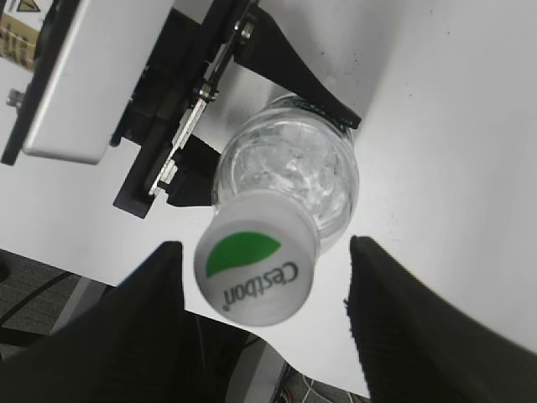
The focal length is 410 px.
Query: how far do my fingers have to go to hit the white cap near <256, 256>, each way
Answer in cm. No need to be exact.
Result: 0 left / 2 up / 2 back
